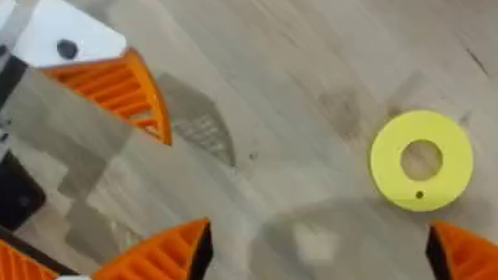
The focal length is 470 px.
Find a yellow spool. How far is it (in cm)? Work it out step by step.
Position in the image: (420, 160)
Endpoints: (370, 160), (472, 160)
Size in pixels = 472 − 370 = 102 px
True size ≈ 8.9 cm
Distance = focal length × true size ÷ size in pixels = 470 × 8.9 ÷ 102 = 41.0 cm
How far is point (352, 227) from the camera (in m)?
0.43
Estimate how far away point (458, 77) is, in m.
0.43
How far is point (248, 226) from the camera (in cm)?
43.7
